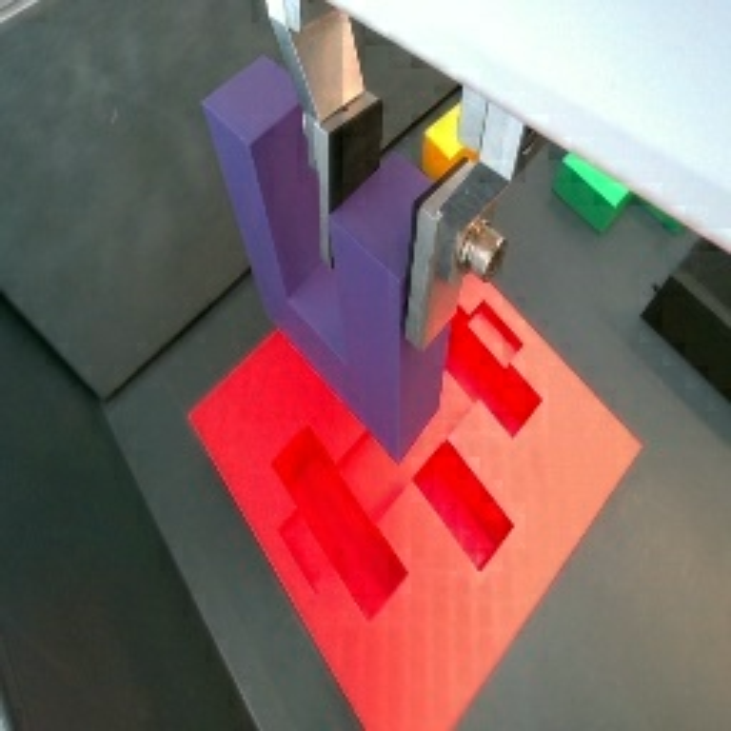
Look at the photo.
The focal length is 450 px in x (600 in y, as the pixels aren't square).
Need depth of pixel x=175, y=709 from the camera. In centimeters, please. roughly 25.7 cm
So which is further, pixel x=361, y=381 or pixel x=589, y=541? pixel x=589, y=541
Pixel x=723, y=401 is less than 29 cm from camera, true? no
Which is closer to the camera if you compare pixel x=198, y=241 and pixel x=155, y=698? pixel x=155, y=698
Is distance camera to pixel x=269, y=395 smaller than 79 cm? yes
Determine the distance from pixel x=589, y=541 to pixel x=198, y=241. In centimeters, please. roughly 37.6 cm
